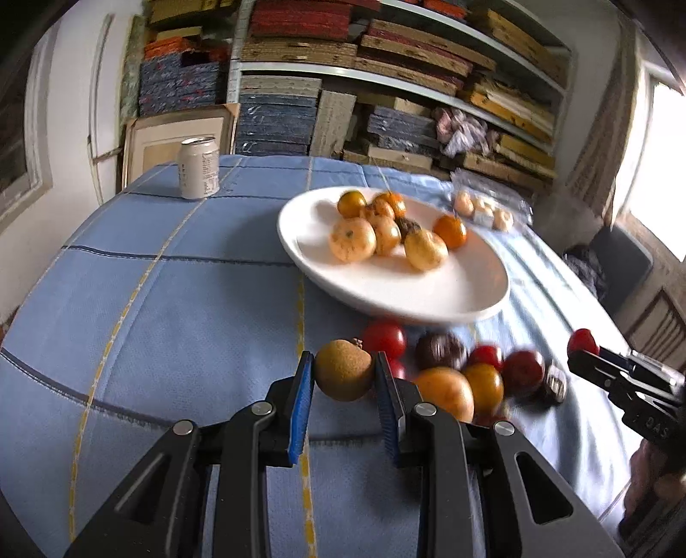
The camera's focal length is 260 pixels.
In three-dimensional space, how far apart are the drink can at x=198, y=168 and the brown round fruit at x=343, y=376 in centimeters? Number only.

34.9

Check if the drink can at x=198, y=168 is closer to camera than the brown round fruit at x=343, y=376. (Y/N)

N

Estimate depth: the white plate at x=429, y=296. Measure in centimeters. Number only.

24.4

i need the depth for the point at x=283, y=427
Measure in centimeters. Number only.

7.2

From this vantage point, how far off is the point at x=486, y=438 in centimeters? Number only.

6.6

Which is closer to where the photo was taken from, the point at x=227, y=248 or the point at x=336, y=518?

point at x=336, y=518

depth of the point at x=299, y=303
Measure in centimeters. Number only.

21.8

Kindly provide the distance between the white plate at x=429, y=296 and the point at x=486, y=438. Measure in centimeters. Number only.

18.7

